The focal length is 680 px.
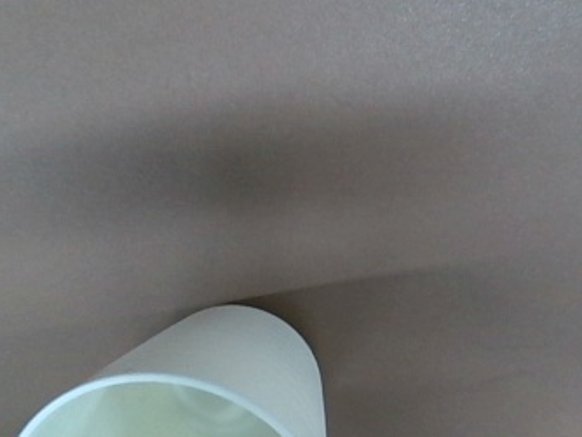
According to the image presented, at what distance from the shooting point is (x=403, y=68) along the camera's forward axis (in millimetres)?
200

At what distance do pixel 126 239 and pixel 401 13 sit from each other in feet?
0.363

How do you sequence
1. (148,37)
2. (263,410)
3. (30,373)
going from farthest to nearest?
(30,373)
(148,37)
(263,410)

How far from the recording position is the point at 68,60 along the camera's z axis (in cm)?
21.4

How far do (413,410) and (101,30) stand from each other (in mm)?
154

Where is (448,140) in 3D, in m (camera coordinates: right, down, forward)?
(0.048, -0.024, 0.202)

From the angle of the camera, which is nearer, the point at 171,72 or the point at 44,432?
the point at 44,432

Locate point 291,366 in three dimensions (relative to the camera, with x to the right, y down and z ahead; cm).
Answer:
(0.0, 4.1, 18.5)

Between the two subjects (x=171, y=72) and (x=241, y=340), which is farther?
(x=171, y=72)

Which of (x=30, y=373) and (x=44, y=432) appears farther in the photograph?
(x=30, y=373)

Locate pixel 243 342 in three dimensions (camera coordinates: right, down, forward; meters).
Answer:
(-0.012, 0.033, 0.180)

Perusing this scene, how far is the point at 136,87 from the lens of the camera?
0.213 m

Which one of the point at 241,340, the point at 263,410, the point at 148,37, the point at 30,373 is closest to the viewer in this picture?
the point at 263,410

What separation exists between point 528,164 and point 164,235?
0.381 feet

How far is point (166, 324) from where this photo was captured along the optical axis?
22.7 centimetres

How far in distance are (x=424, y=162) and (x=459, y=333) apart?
5.7cm

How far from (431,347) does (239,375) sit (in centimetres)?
8.3

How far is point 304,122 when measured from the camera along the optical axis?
0.208m

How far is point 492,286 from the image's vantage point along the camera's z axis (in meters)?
0.209

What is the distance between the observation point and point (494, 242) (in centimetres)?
20.6

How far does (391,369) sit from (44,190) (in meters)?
0.125

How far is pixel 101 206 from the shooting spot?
222 millimetres

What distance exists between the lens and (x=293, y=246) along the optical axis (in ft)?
0.707
